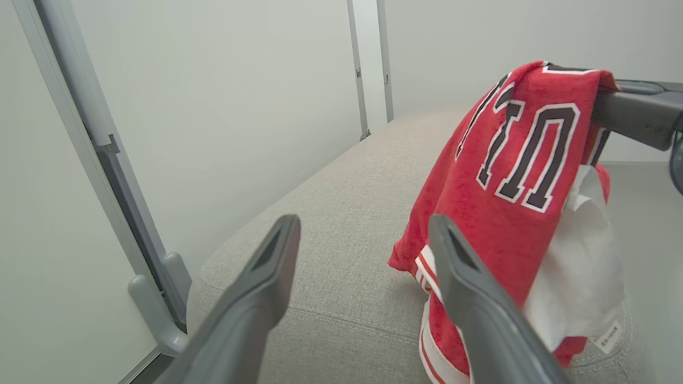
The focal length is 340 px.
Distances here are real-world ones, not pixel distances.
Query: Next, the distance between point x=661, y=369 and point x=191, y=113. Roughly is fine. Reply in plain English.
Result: I get 1.05 m.
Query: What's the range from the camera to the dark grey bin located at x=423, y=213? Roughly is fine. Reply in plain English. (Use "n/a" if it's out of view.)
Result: n/a
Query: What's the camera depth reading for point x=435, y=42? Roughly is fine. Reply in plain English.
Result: It's roughly 1.31 m from the lens.
